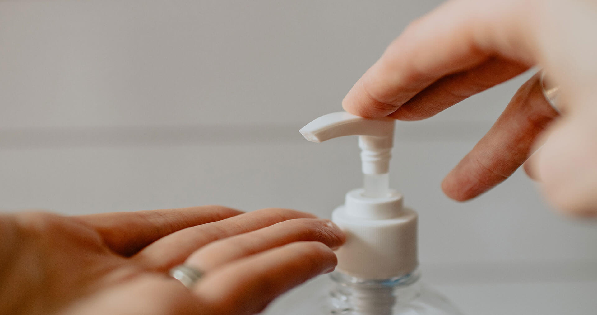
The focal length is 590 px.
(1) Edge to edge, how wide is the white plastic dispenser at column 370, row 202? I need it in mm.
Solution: around 30 millimeters
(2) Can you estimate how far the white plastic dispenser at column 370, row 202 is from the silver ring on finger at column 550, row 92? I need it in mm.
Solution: around 84 millimeters
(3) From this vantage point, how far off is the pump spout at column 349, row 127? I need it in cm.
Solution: around 23.7 centimeters
